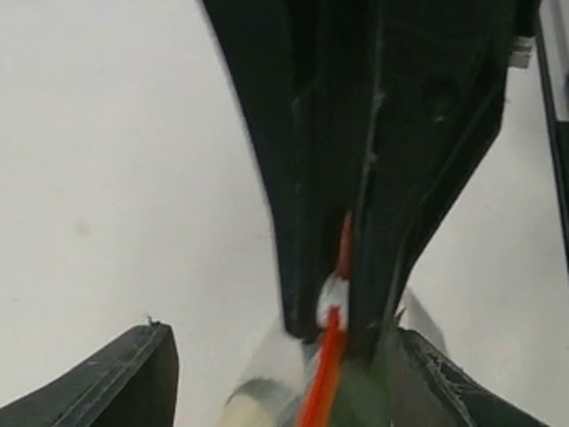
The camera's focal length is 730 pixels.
I need to know: is the spot at pixel [140, 122] nearer the camera than the spot at pixel [364, 30] is? Reply YES or NO.
Answer:
NO
checking depth order, the spot at pixel [297, 387] or the spot at pixel [249, 199] nearer the camera?
Answer:
The spot at pixel [297, 387]
If I'm looking through this camera, how far away is the spot at pixel [412, 389]?
Answer:
11.2 centimetres
Give an estimate of the distance between the spot at pixel [297, 387] and the spot at pixel [412, 389].
Answer:
8.4 centimetres
